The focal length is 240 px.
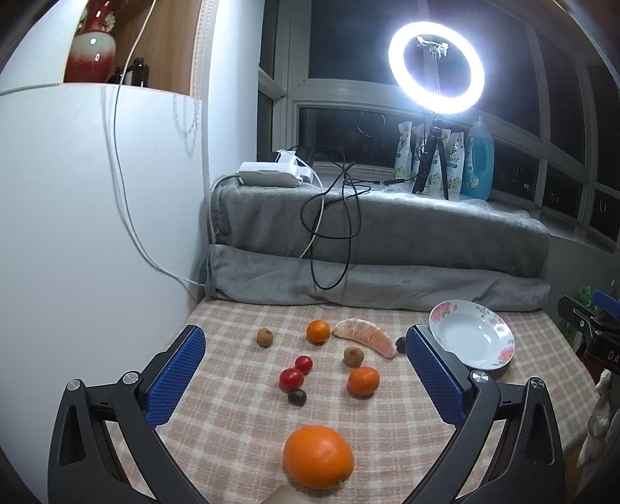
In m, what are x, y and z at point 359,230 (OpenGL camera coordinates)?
(0.101, 0.051, -0.436)

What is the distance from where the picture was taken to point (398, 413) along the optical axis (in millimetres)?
238

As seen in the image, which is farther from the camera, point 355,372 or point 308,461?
point 355,372

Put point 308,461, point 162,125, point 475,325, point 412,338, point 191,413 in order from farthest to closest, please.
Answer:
point 475,325, point 162,125, point 191,413, point 308,461, point 412,338

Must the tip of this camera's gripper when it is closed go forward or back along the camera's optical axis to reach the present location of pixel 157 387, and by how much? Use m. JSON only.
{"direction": "back", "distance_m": 0.070}

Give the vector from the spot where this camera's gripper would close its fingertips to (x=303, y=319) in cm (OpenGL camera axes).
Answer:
(-0.3, -7.5, -28.3)

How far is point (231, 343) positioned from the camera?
35.0 cm

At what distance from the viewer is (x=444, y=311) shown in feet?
1.26

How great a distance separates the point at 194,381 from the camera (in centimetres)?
27.2

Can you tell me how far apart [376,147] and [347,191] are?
824 millimetres

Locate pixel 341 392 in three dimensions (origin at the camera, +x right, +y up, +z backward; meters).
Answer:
(0.048, -0.178, -0.277)

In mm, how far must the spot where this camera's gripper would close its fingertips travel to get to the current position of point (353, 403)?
209

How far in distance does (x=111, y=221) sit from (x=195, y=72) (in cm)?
33.4

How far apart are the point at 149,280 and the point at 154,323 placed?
0.07m

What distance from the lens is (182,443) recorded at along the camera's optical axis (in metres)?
0.18

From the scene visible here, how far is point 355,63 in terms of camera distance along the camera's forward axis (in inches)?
34.19

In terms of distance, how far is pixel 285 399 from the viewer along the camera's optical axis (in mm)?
264

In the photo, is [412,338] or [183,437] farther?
[183,437]

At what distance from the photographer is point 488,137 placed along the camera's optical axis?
21.55 inches

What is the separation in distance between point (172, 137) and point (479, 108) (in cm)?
136.3

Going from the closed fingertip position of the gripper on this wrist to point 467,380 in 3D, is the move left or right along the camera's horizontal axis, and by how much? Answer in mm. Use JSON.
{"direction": "right", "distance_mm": 55}

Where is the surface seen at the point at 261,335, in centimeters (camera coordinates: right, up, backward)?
(-6.7, -12.0, -34.7)

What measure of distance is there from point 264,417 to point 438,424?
0.22 m

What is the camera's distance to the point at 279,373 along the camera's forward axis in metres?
0.30

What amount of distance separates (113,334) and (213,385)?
0.15 m

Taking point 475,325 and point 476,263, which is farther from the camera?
point 476,263

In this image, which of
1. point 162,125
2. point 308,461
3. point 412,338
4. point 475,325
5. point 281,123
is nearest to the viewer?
point 412,338
